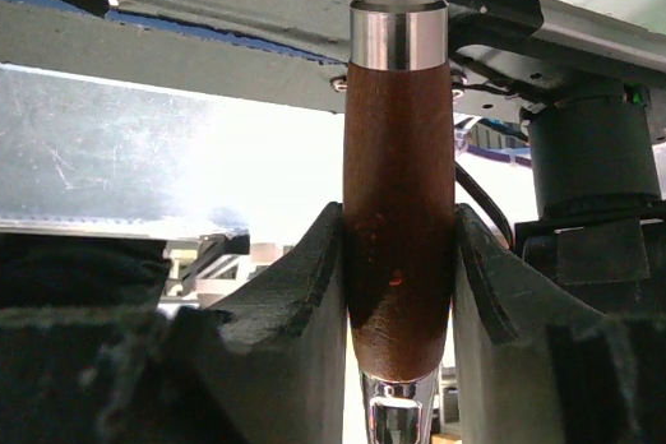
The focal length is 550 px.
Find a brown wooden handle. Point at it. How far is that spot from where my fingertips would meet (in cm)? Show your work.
Where the fingertips would meet: at (401, 211), depth ≈ 14.9 cm
Brown wooden handle: at (397, 138), depth ≈ 11.4 cm
Ahead = object depth - fingertip depth = 11.4 - 14.9 = -3.5 cm
Right of the fingertips ≈ -0.1 cm
Down from the fingertips ≈ -1.9 cm
Straight-line distance = sqrt(ahead^2 + right^2 + down^2) = sqrt((-3.5)^2 + (-0.1)^2 + (-1.9)^2) = 4.0 cm
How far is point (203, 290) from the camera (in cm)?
87.9
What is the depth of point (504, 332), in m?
0.06
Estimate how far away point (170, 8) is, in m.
0.22
